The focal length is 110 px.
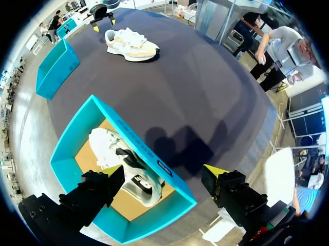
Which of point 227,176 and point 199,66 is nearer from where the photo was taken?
point 227,176

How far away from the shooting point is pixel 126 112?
36.4cm

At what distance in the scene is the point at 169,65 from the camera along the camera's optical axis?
397mm

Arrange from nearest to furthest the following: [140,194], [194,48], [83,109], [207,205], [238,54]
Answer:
[83,109], [140,194], [207,205], [194,48], [238,54]

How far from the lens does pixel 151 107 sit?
36.9 cm

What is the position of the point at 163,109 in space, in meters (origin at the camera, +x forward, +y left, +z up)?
(0.368, 0.002, 0.055)

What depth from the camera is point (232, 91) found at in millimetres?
388

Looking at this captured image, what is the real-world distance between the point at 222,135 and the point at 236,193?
0.354m

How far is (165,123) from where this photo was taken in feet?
1.186

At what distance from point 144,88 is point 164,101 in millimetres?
90

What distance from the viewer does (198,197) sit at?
12.75 inches

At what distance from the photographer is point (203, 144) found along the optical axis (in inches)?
13.92

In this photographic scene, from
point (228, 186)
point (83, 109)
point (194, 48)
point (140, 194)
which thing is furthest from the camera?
point (194, 48)

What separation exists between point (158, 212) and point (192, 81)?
479 millimetres

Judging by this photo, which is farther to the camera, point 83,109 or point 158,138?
point 158,138

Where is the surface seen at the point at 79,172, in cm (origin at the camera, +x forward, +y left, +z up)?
(29.9, 33.2, -18.7)

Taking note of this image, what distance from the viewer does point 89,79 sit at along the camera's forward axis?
38.5cm

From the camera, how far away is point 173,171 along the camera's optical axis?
33.8 cm

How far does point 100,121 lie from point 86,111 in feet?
0.330

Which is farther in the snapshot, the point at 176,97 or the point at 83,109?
the point at 176,97

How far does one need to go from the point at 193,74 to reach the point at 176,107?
0.537 feet

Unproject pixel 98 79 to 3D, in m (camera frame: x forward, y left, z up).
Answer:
(0.385, 0.287, 0.204)

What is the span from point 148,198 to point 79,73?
64.4 cm
